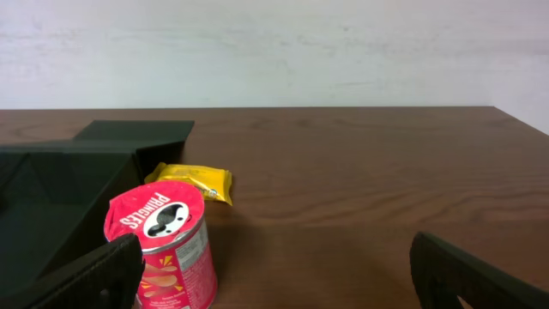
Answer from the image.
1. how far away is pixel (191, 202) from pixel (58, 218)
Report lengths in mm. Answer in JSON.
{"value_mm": 228}
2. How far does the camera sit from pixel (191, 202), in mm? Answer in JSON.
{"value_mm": 206}
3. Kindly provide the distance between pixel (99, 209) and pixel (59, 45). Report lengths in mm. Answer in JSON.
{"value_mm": 494}
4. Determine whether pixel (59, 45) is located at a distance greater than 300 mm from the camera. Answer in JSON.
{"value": true}
